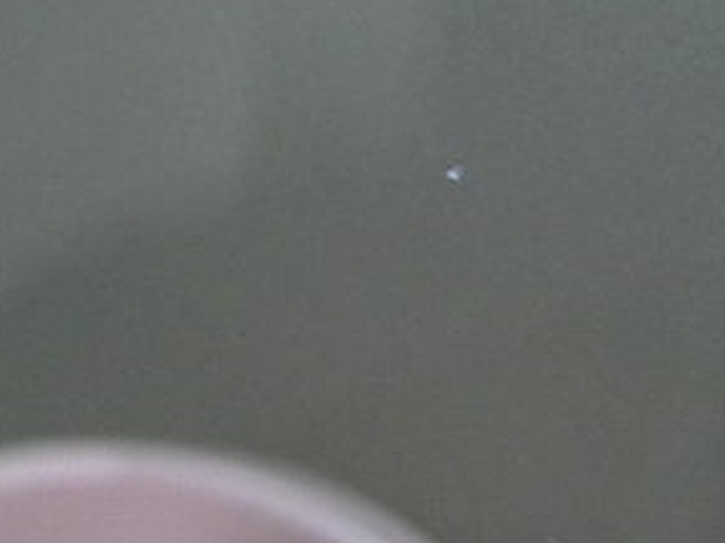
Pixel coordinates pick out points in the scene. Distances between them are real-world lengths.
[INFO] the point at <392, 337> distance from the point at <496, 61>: 4.9 centimeters
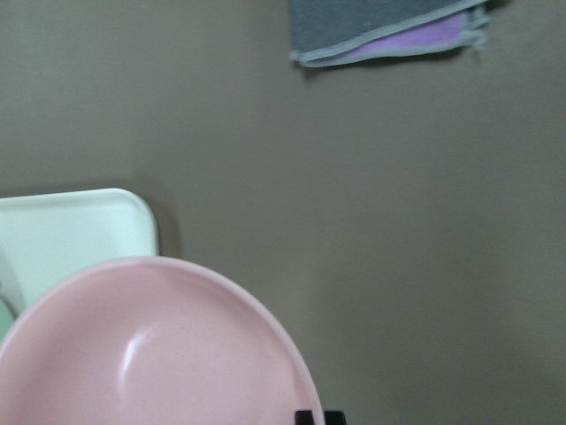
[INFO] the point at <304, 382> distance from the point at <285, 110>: 20.2 centimeters
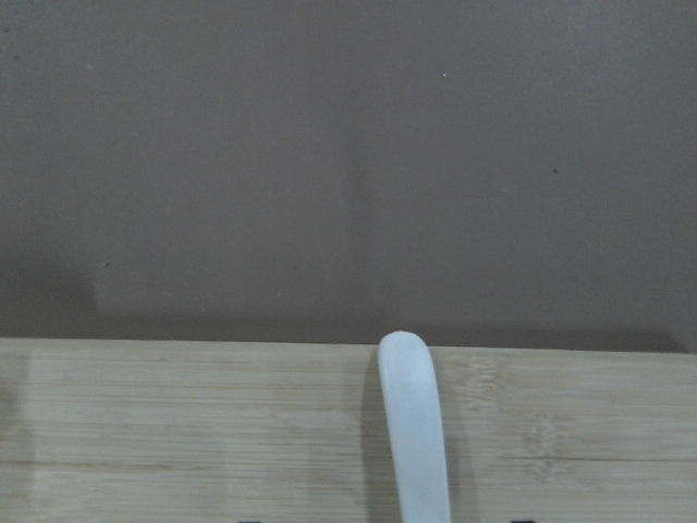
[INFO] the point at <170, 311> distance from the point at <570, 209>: 15.0 centimeters
